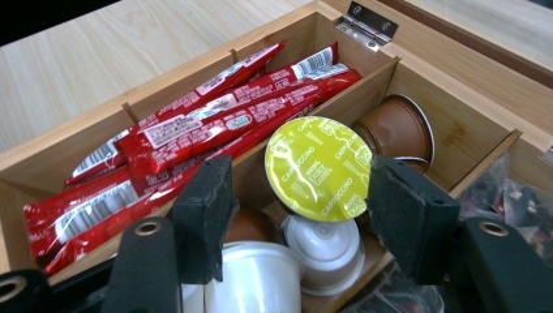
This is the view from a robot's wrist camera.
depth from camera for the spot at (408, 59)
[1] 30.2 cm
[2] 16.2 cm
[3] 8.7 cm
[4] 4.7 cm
[2]
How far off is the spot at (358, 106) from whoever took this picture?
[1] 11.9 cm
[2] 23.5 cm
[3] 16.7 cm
[3]
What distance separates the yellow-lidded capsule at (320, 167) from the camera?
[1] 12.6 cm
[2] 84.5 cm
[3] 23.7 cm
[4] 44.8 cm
[1]
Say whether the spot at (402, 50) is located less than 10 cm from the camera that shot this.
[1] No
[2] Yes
[1]
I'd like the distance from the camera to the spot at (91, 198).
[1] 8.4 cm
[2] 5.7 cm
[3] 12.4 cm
[3]
